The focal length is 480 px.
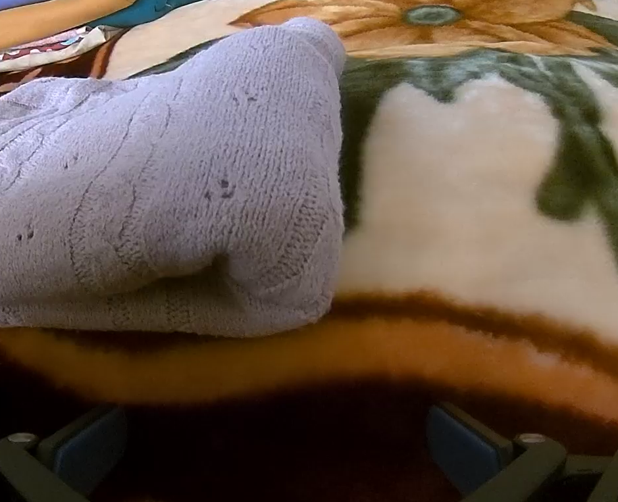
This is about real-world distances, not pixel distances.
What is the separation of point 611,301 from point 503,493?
135 mm

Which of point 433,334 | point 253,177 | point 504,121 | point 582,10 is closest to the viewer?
point 253,177

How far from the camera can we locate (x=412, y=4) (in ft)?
1.938

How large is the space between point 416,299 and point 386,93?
171 mm

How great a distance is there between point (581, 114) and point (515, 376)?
183mm

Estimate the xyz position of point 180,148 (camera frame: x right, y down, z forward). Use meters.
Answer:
(-0.042, -0.035, 0.158)

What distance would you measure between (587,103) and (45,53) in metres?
0.733

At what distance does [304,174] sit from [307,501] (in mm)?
102

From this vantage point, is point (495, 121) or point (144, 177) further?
point (495, 121)

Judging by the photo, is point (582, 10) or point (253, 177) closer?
point (253, 177)

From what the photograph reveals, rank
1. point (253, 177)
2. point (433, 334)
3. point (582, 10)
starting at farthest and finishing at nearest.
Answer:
point (582, 10) → point (433, 334) → point (253, 177)

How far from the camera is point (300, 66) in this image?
7.98 inches

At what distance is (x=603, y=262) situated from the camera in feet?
0.587

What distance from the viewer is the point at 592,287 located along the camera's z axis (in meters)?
0.172

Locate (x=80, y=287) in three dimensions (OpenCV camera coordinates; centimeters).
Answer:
(-7.7, 1.1, 15.4)

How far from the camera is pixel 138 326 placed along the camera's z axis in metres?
0.170

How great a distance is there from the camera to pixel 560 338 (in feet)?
0.527

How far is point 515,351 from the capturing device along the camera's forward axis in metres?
0.160

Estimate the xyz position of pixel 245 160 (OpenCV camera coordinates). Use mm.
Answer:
(-19, -28, 151)

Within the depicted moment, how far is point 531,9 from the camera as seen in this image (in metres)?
0.547

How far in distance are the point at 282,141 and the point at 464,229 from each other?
0.290 ft

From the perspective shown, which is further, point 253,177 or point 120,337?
point 120,337

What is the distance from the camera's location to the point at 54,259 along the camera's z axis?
151mm
